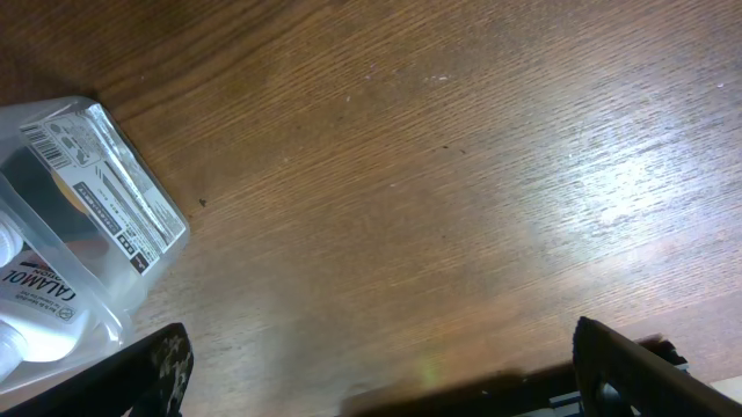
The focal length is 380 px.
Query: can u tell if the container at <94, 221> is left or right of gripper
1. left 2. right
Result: 1
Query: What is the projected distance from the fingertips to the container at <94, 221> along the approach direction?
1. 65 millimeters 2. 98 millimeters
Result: 2
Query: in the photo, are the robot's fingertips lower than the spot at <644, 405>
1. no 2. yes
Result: 1
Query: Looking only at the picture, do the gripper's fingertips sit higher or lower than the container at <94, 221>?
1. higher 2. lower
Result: 2
